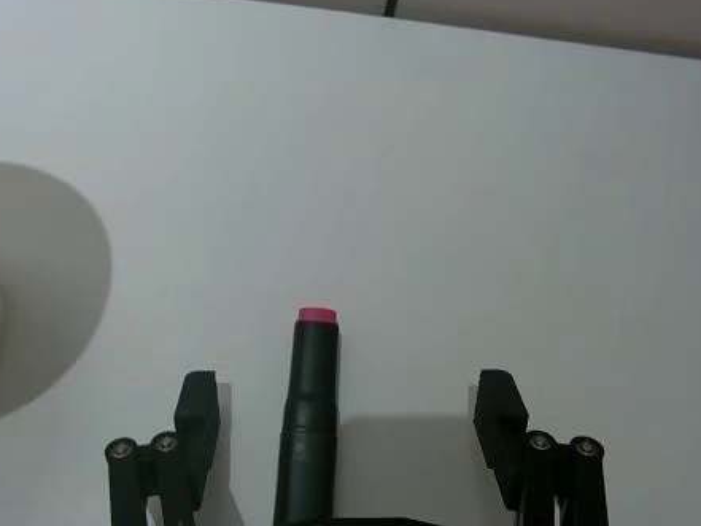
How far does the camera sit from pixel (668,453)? 198 mm.
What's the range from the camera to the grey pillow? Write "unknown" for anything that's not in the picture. unknown
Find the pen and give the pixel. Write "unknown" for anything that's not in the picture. (309,388)
